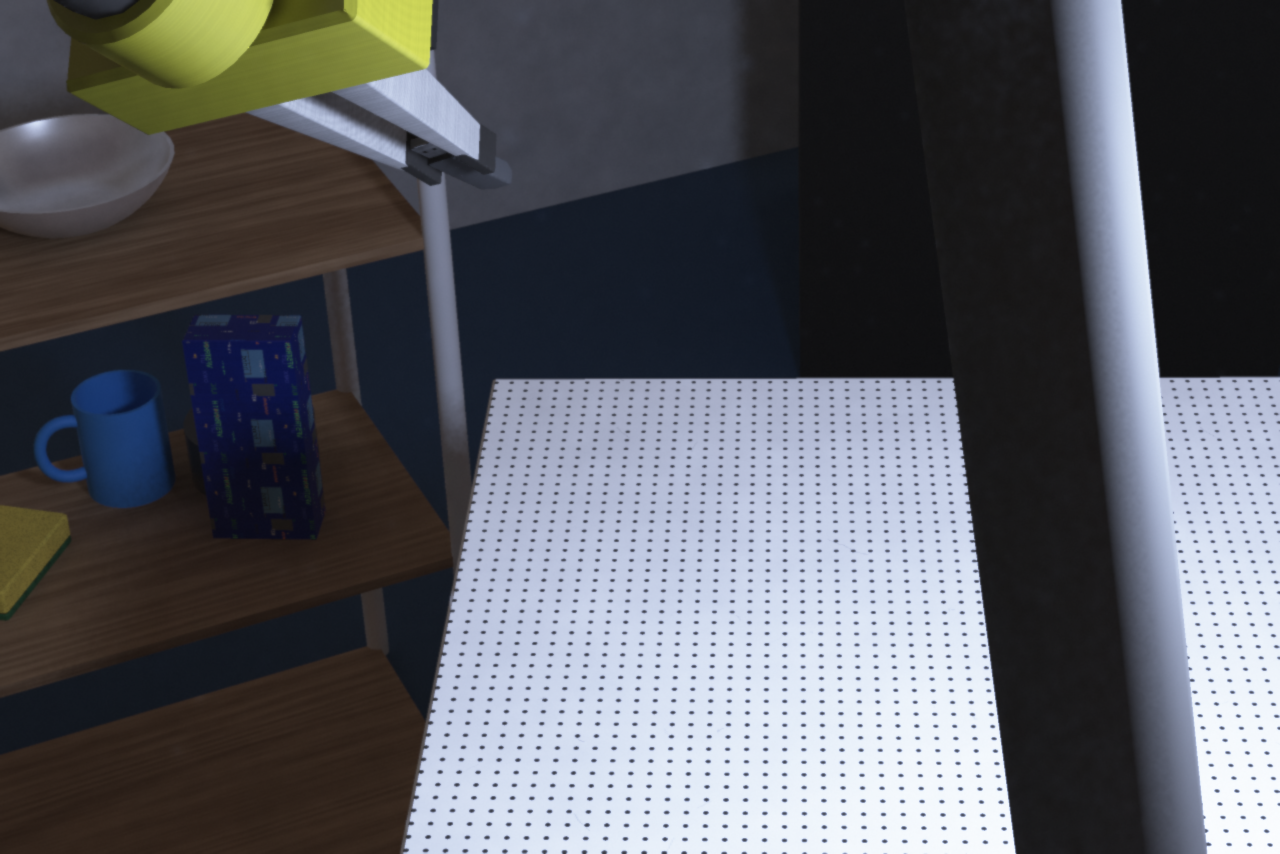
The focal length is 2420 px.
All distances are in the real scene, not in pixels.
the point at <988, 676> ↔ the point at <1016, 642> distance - 46.6 cm
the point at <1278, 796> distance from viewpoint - 106.9 cm
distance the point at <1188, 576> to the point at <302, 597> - 81.8 cm
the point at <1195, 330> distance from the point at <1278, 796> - 154.1 cm
